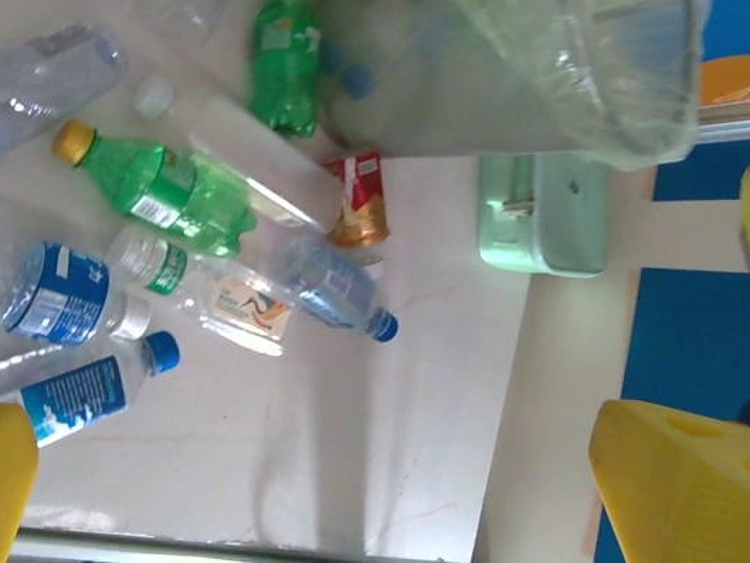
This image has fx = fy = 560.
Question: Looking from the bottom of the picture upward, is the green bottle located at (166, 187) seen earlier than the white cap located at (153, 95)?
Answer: yes

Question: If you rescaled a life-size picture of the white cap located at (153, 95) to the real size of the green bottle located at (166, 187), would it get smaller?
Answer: no

